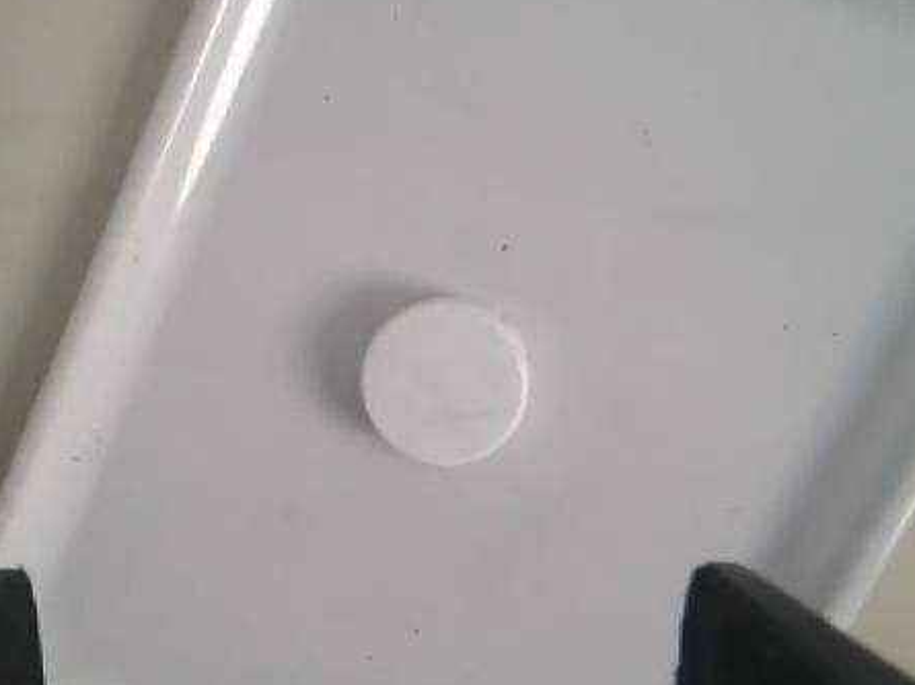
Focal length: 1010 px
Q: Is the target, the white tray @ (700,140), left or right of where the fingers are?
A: Relative to the gripper, the white tray @ (700,140) is on the right.
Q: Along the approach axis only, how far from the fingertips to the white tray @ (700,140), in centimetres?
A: For the fingertips to be even with the white tray @ (700,140), the arm must advance 13.7 cm.
